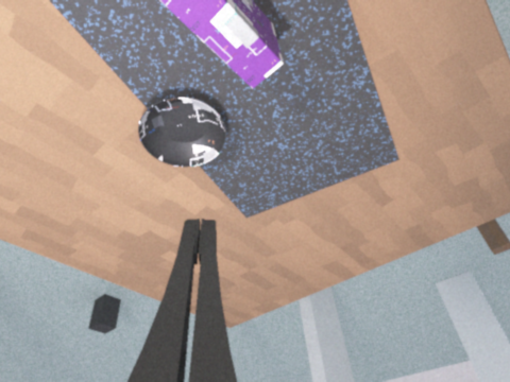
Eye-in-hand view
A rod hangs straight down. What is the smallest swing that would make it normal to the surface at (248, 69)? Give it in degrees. 0 deg.
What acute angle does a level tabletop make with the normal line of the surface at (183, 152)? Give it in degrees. 46 deg.
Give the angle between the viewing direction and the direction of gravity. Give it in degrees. 48 deg.
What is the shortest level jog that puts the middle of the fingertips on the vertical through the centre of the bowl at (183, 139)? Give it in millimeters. 217 millimetres.
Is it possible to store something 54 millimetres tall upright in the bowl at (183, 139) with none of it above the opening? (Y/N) N.
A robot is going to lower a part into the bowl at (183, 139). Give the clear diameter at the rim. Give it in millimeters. 118 millimetres.
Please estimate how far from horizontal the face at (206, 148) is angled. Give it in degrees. 47 deg.
